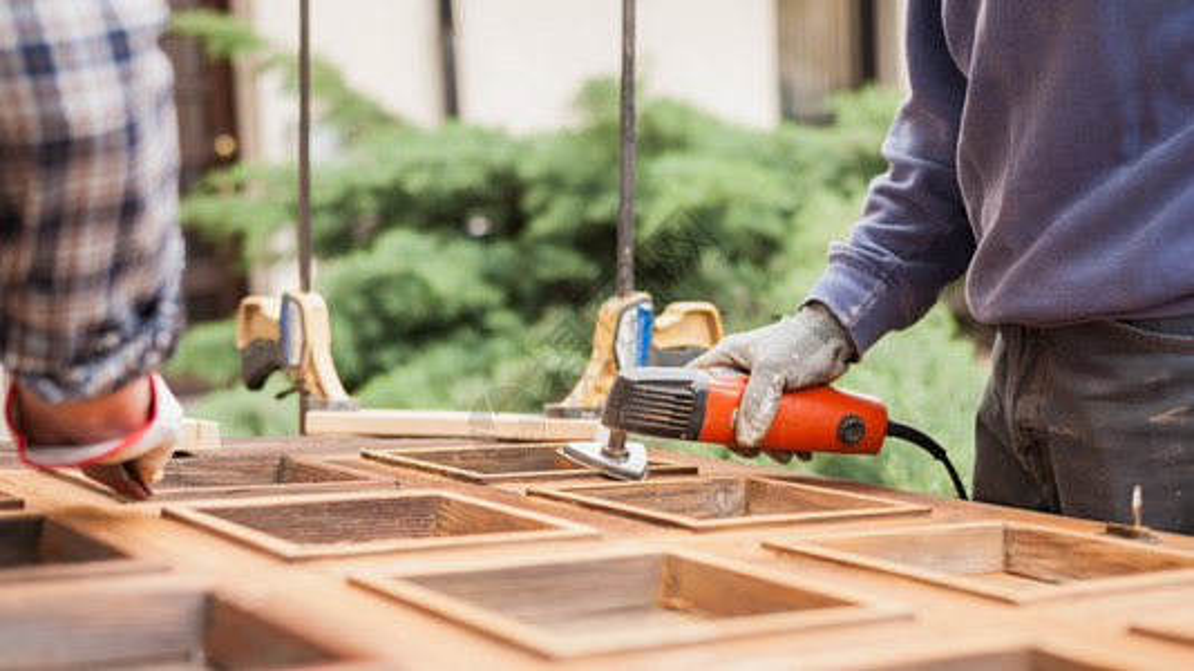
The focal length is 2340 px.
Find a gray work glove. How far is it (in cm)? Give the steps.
Pixel: (781, 367)
Edges: (732, 448), (832, 314)
Size in pixels = sqrt((832 - 732)^2 + (448 - 314)^2) = 167 px
Real size: about 14.2 cm
Depth = focal length * real size / size in pixels = 2340 * 14.2 / 167 = 199.0 cm
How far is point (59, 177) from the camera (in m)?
1.403
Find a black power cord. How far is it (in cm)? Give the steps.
Pixel: (929, 448)
Edges: (888, 421), (969, 497)
Size in pixels = sqrt((969 - 888)^2 + (497 - 421)^2) = 111 px
Real size: about 9.7 cm
Depth = focal length * real size / size in pixels = 2340 * 9.7 / 111 = 204.5 cm
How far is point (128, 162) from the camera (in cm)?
142.3
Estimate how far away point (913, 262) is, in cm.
203.8
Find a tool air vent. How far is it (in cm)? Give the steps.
Pixel: (656, 403)
Edges: (607, 403), (703, 401)
Size in pixels = sqrt((703 - 607)^2 + (403 - 401)^2) = 96 px
Real size: about 7.9 cm
Depth = focal length * real size / size in pixels = 2340 * 7.9 / 96 = 192.6 cm
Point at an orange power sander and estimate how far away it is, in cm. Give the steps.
Pixel: (718, 412)
Edges: (602, 412), (942, 448)
Size in pixels = sqrt((942 - 602)^2 + (448 - 412)^2) = 342 px
Real size: about 28.4 cm
Depth = focal length * real size / size in pixels = 2340 * 28.4 / 342 = 194.3 cm
